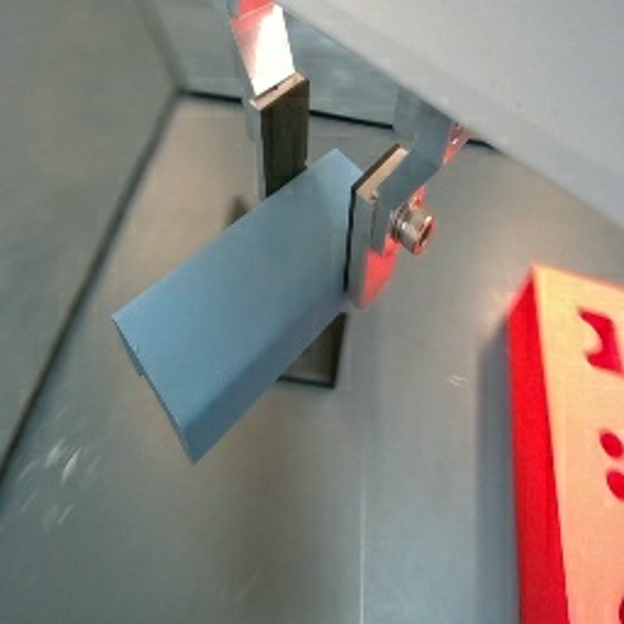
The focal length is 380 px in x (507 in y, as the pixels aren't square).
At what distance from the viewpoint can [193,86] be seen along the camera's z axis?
48.4 centimetres

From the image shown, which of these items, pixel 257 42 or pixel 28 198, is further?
pixel 28 198

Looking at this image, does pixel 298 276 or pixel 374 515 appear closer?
pixel 298 276

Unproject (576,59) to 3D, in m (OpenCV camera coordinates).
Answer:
(0.039, -0.027, 0.054)

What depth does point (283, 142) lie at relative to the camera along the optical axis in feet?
0.49

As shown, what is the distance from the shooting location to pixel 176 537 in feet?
0.82

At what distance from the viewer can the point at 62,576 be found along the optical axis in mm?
234

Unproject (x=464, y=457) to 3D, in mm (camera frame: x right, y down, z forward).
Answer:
(120, 82, 284)

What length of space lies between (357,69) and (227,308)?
1.365 feet

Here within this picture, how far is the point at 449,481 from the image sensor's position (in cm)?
27.5

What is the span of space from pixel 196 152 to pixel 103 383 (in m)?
0.23

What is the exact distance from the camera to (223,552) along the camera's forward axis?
0.807 feet

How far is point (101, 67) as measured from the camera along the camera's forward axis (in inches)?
15.91

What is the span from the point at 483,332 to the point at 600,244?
0.18 m

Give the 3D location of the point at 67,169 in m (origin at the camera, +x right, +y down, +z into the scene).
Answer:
(-0.217, -0.098, 0.344)

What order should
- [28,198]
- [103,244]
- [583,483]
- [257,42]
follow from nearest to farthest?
1. [257,42]
2. [583,483]
3. [28,198]
4. [103,244]

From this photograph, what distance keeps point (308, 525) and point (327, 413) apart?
6.5cm

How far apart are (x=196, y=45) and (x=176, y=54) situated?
0.03m

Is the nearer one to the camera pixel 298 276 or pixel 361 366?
pixel 298 276

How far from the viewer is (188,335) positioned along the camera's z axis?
0.12m

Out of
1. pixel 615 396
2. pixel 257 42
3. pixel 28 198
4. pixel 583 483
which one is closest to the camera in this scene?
pixel 257 42

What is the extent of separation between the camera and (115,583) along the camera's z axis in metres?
0.23

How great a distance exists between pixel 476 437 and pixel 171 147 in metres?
0.39
